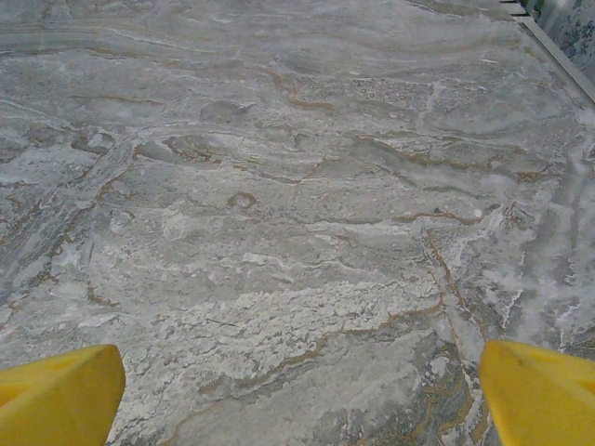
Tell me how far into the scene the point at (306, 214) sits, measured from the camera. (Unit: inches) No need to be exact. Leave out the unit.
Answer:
7
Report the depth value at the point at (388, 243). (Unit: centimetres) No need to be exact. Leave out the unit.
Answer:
18
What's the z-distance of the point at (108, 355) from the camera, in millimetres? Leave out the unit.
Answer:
88
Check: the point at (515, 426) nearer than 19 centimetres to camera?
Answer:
yes
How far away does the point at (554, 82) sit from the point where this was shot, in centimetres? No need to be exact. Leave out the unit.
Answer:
26
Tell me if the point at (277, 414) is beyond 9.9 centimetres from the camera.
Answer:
yes
